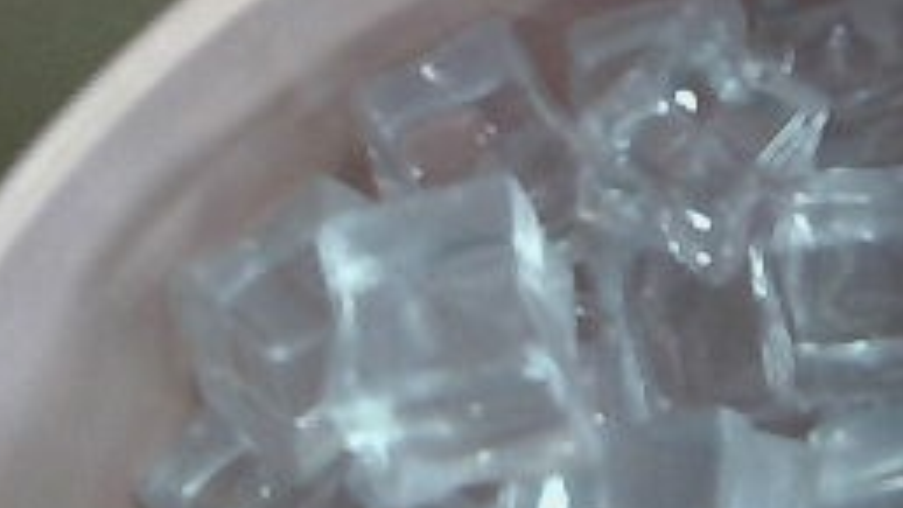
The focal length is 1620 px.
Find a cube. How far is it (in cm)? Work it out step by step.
Location: (449, 348)
Opposite edges: (427, 190), (468, 484)
Span in pixels = sqrt((468 - 427)**2 + (484 - 190)**2) = 297 px
Physical span ~ 2.9 cm
Depth = focal length * physical span / span in pixels = 1620 * 2.9 / 297 = 15.8 cm
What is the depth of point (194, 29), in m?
0.121
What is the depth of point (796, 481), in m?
0.165
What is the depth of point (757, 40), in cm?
17.2
